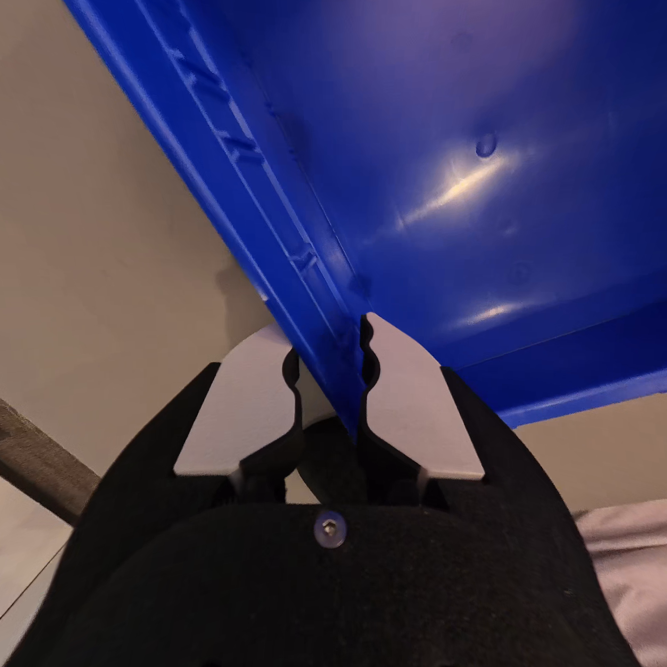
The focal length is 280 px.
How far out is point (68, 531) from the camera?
186.1 centimetres

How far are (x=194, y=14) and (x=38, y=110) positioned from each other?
134 mm

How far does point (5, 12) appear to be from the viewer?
0.146 m

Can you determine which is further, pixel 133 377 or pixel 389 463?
pixel 133 377

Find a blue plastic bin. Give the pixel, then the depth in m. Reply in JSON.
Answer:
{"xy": [469, 144], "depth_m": 0.149}

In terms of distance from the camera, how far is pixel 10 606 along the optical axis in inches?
61.02

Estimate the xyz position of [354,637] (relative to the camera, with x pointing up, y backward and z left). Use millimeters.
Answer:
(-42, -38, -3)

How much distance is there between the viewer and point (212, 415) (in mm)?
75

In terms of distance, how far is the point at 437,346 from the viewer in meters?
0.205

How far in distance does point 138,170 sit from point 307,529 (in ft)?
0.715

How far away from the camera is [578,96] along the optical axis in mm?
134

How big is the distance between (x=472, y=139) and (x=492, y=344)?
128 millimetres

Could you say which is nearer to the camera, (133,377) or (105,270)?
(105,270)

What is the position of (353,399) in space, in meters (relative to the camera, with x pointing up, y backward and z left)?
(-0.031, -0.133, -0.009)

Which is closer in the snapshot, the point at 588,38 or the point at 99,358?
the point at 588,38

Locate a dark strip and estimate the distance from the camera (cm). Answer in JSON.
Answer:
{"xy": [40, 451], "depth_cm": 161.7}

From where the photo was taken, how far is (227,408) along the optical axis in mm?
77

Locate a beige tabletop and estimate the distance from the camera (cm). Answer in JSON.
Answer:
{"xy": [90, 252], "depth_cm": 20.4}

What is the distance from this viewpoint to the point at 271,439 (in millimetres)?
69

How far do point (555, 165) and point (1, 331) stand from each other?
43.5cm
